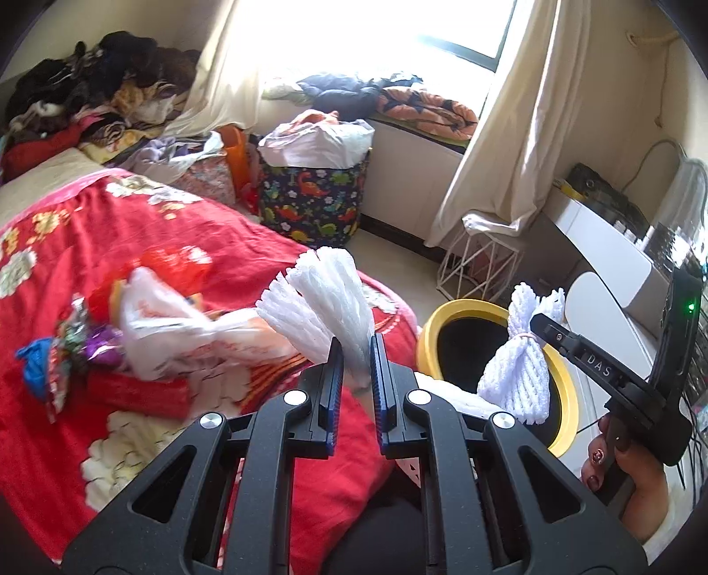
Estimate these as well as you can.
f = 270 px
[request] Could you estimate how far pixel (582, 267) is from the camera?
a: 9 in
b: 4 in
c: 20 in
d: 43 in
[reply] d: 43 in
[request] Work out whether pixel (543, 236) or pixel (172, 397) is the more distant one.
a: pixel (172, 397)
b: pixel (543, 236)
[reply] b: pixel (543, 236)
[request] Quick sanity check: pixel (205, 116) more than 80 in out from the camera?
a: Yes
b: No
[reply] b: No
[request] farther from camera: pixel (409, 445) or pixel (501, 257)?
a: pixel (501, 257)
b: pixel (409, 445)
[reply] a: pixel (501, 257)
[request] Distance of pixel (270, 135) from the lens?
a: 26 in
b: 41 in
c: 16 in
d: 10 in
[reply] b: 41 in
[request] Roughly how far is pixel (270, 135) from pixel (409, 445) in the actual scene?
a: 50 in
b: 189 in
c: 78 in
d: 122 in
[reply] a: 50 in
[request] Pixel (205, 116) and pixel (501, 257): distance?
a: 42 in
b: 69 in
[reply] b: 69 in
